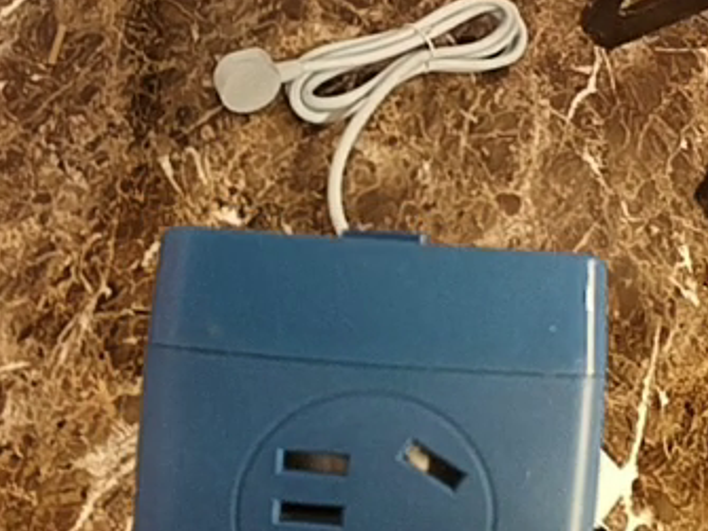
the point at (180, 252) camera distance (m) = 0.089
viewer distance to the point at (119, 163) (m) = 0.380
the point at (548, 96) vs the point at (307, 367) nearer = point at (307, 367)
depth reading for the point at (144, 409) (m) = 0.086
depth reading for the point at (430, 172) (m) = 0.430
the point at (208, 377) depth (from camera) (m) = 0.085
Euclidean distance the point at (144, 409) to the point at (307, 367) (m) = 0.021
